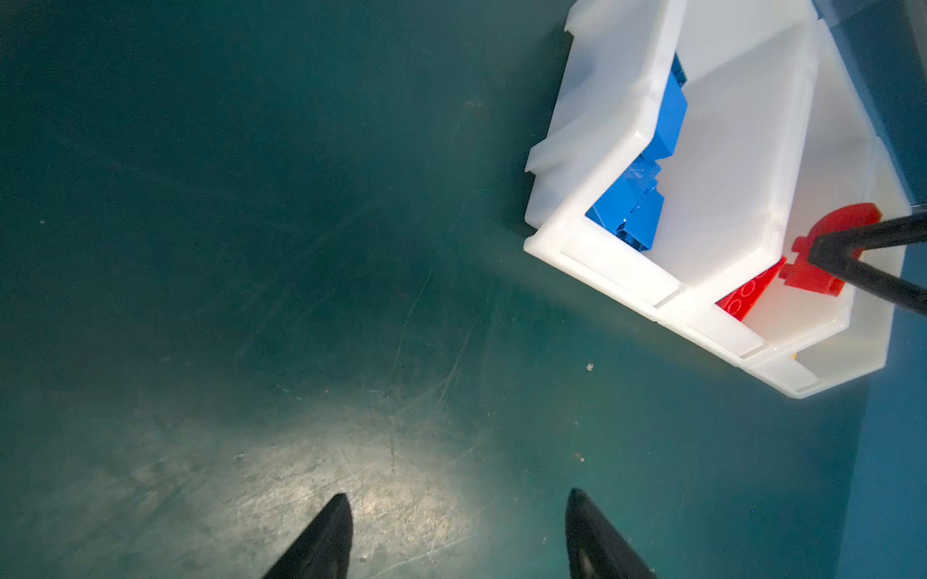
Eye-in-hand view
[request] Wrist camera view: which way, up or down, to aim the gripper at the blue lego at (625, 210)?
[reply] up
[request] From the camera, how far is the blue lego at (625, 210)? A rough figure will do.
[reply] about 19 cm
[request] How far to the left or right of where the gripper is pointing is the blue lego at (625, 210)? A rough figure will do.
[reply] right: 10 cm
